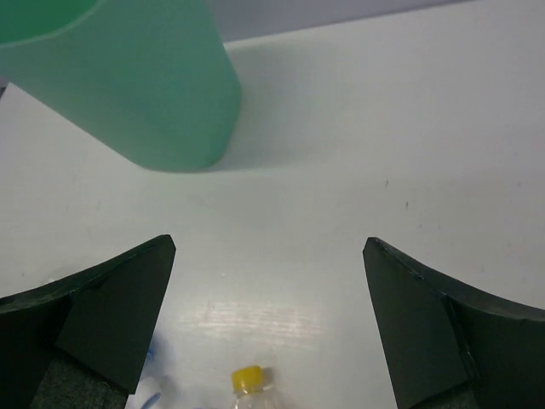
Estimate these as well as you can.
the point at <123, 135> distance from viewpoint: 408 millimetres
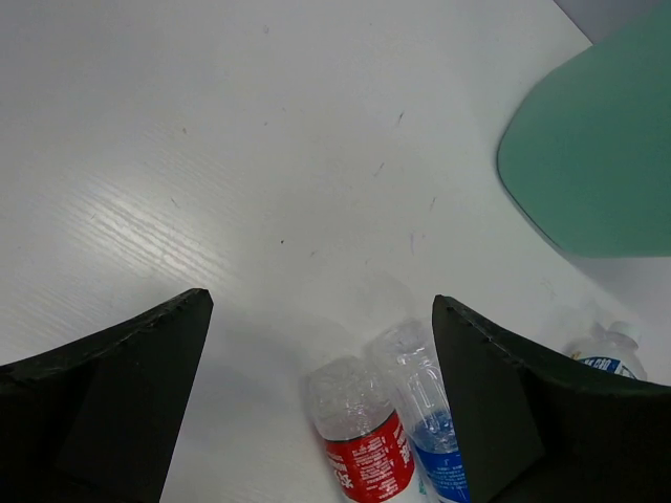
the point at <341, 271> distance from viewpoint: 357 millimetres
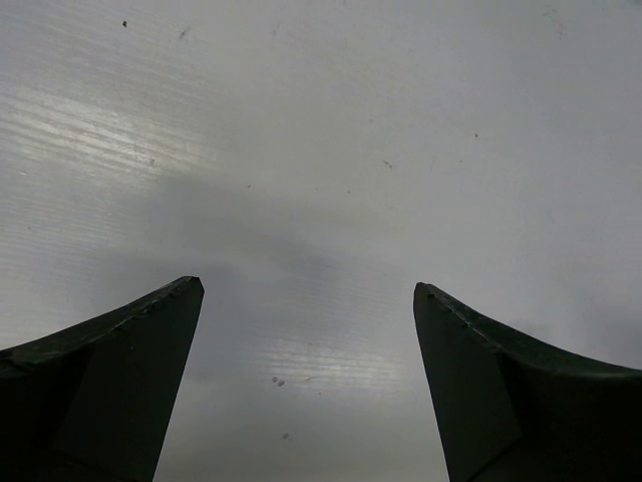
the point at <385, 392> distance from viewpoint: 285 millimetres
